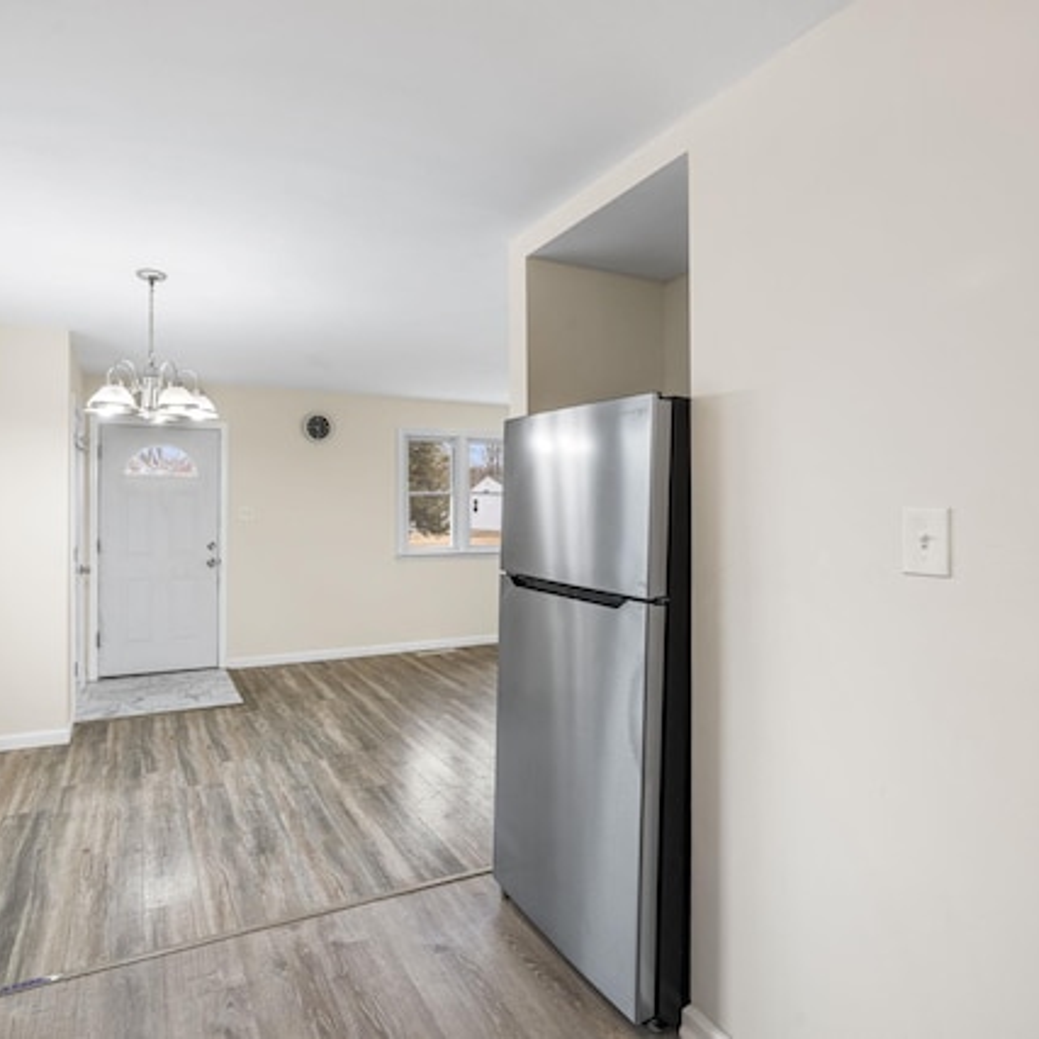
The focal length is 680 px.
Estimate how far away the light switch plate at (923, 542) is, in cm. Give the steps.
Endpoints: (926, 507), (926, 576)
Real span ≈ 12.4 cm
Apparent span = 576 - 507 = 69 px
Distance = focal length * real span / apparent span = 680 * 12.4 / 69 = 122.2 cm
